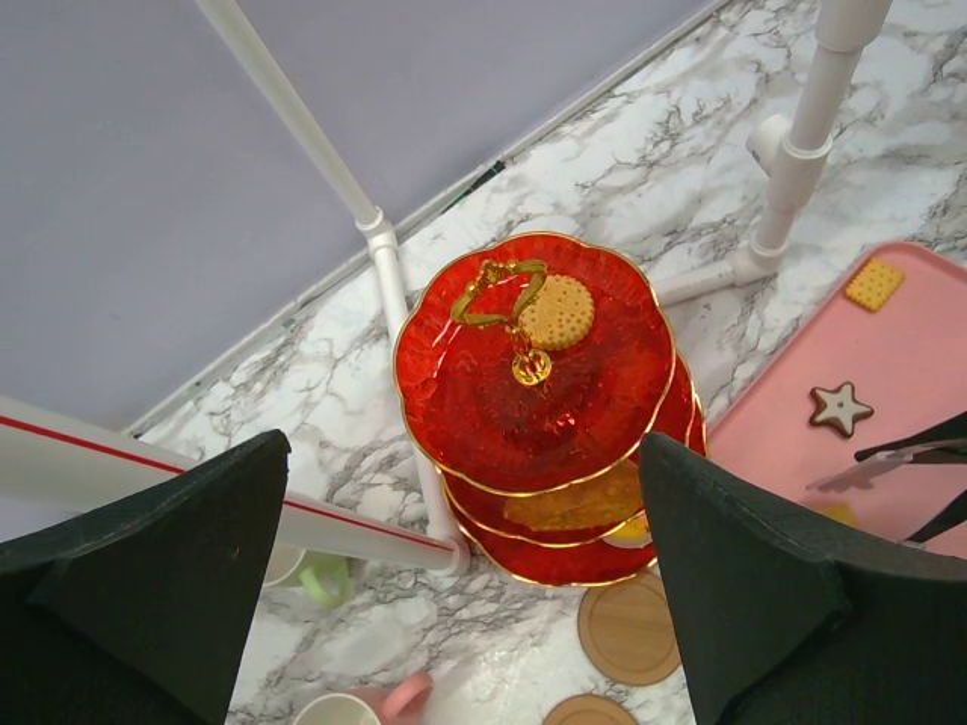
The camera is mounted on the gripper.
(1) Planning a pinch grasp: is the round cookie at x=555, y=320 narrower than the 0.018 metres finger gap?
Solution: No
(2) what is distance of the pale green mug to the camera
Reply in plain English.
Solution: In camera coordinates, the pale green mug has a depth of 0.493 metres.
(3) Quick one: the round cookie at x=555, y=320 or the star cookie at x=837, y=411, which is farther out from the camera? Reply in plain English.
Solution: Depth comparison of the star cookie at x=837, y=411 and the round cookie at x=555, y=320: the farther is the star cookie.
